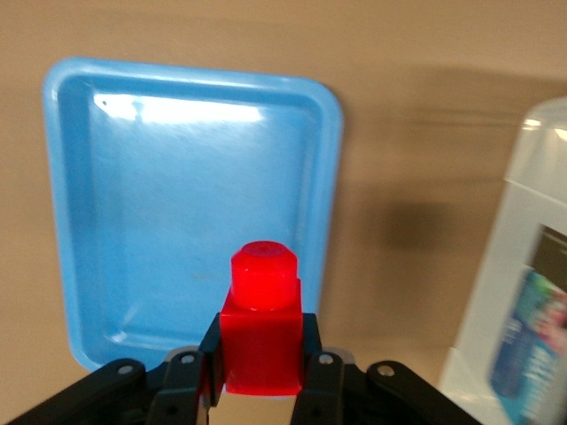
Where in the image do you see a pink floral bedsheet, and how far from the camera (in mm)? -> I can't spot any pink floral bedsheet.
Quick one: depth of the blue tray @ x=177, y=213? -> Estimated at 350 millimeters.
